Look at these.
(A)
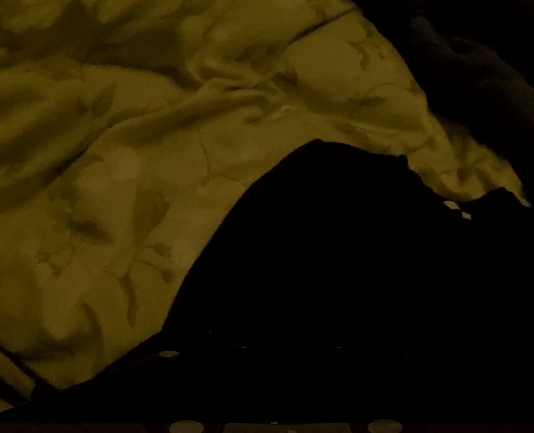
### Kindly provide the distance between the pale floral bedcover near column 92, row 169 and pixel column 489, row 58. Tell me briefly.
Estimated: 0.438m.

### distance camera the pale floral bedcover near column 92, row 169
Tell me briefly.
Approximately 0.226m.

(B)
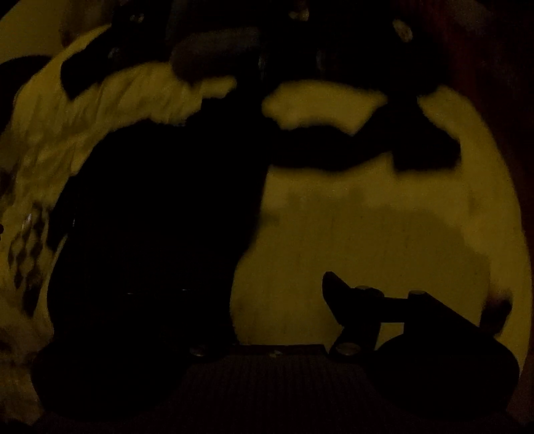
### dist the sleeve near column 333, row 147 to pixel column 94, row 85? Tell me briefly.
Approximately 0.692m.

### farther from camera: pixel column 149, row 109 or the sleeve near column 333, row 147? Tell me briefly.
Pixel column 149, row 109 sits farther back.

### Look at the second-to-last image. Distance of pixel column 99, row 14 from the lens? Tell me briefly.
Pixel column 99, row 14 sits about 0.217m away.

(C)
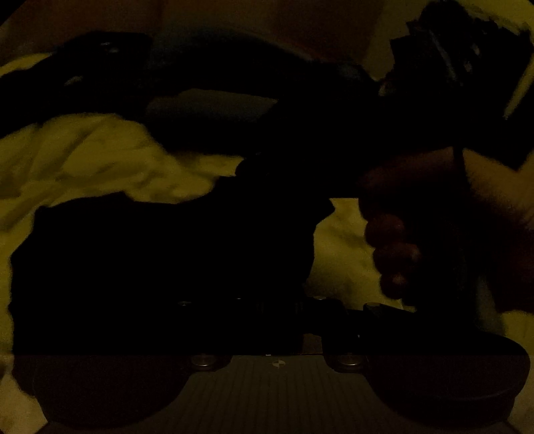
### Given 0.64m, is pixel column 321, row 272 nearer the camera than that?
yes

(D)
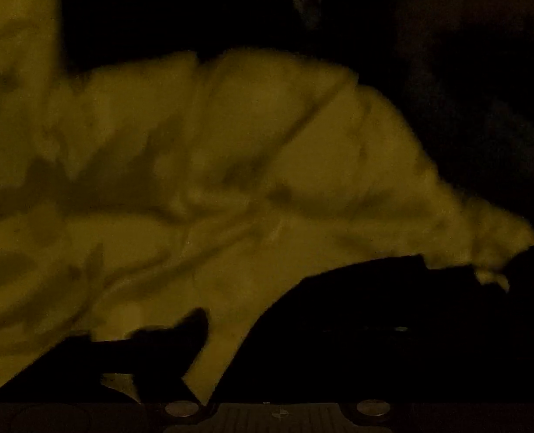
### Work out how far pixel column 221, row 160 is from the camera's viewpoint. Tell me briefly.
Approximately 0.267m.

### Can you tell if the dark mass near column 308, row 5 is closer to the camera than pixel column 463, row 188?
yes

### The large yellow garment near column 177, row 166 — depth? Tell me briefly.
I'd say 0.255m.

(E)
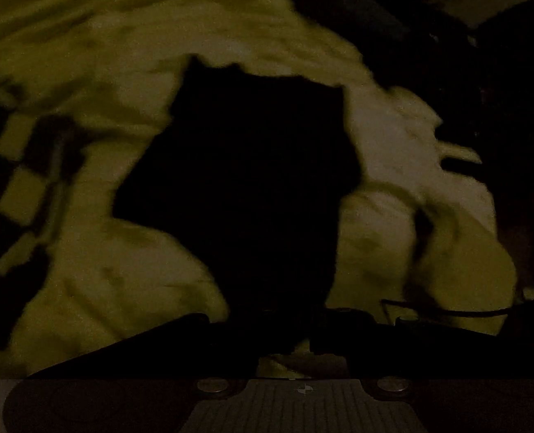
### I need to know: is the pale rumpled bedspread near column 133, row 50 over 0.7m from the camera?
no

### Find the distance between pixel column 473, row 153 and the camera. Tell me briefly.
Roughly 0.610m.

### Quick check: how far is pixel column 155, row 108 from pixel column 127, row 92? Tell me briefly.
Straight line: 0.043m.

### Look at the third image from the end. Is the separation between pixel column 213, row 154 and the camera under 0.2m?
no

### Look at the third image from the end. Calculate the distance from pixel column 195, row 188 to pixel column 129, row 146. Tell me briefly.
Somewhere around 0.146m.

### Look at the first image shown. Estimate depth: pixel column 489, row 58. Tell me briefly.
0.318m.

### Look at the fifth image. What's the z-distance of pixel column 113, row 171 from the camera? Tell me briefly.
Looks like 0.288m.

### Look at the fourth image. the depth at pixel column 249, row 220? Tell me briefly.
Looks like 0.266m.

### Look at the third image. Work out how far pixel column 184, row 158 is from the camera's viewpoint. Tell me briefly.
0.412m or so.

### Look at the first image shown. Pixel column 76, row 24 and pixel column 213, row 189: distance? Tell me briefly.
roughly 0.187m

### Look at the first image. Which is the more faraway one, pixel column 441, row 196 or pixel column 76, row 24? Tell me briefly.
pixel column 441, row 196

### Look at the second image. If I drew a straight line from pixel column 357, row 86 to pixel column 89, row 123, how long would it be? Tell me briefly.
About 0.692m.

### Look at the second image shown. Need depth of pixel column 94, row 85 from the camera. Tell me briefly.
Its depth is about 0.518m.

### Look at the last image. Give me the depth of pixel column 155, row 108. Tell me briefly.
Depth: 0.328m.

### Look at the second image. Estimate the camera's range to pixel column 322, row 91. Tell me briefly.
About 0.403m from the camera.

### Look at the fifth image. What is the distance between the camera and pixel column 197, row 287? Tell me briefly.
Approximately 0.272m.

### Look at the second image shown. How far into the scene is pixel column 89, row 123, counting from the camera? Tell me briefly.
Pixel column 89, row 123 sits about 0.540m away.

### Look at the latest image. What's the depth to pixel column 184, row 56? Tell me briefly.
Depth: 0.357m.

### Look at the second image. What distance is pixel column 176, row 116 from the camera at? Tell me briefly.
Maybe 0.531m.

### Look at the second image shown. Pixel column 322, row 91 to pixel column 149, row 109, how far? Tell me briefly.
Best guess: 0.425m.

